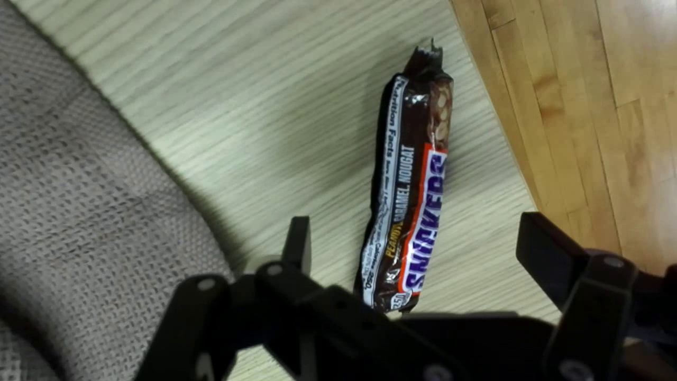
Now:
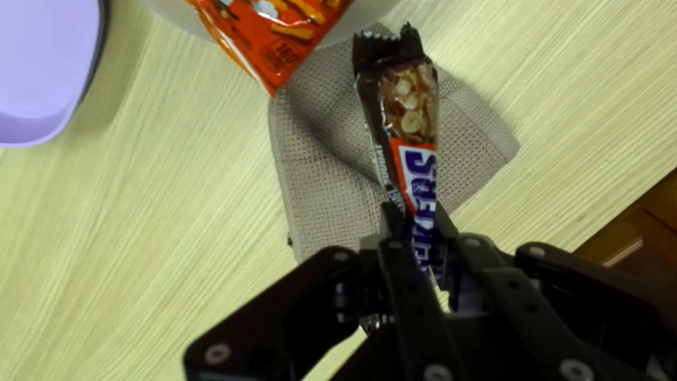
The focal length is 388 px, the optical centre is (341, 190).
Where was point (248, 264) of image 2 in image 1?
out of view
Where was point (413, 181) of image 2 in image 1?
moved
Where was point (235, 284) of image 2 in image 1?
out of view
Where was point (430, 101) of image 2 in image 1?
moved
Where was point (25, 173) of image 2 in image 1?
out of view
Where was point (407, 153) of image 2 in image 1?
moved
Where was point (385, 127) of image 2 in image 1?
moved
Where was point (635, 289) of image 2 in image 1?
on the gripper
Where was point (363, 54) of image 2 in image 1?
moved
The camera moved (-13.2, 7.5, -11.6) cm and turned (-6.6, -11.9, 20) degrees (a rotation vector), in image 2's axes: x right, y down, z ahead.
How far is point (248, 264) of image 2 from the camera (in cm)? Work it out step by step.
Same point in image 1: out of view, so can't triangulate
Depth: about 40.8 cm
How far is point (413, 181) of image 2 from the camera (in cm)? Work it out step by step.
Same point in image 1: it moved, so can't triangulate
Depth: about 13.9 cm
